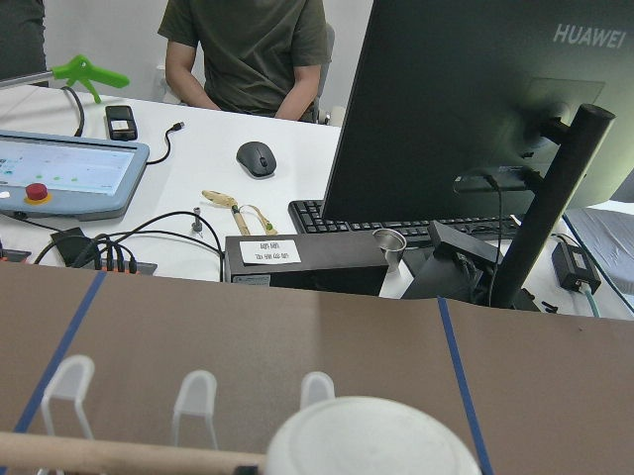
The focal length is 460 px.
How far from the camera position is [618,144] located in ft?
2.204

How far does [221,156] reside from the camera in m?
0.953

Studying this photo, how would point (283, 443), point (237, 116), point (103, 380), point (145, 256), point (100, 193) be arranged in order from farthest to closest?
point (237, 116) > point (100, 193) > point (145, 256) > point (103, 380) > point (283, 443)

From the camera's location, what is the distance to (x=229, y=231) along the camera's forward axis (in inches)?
30.40

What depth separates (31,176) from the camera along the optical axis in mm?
757

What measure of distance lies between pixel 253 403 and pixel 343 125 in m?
0.312

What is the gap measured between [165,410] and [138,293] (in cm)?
14.7

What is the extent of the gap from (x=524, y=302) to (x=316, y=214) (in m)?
0.374

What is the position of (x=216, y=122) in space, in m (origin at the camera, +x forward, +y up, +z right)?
(1.073, 0.267, -0.238)

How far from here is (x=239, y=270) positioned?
0.606 metres

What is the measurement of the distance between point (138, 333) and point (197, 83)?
112.9 centimetres

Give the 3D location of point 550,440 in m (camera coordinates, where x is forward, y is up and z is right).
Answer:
(0.440, -0.198, 0.223)

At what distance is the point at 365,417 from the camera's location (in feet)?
0.547

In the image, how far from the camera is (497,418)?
450 mm

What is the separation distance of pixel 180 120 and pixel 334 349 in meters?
0.762

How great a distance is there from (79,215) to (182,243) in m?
0.163

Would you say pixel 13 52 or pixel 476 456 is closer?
pixel 476 456

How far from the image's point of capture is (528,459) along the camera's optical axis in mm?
421

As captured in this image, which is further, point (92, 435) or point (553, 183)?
point (553, 183)

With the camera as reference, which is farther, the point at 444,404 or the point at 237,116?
the point at 237,116

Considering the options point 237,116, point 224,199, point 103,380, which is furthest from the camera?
point 237,116

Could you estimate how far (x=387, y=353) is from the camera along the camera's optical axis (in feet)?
1.610

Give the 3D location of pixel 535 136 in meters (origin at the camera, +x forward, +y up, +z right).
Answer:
(0.591, 0.129, 0.281)
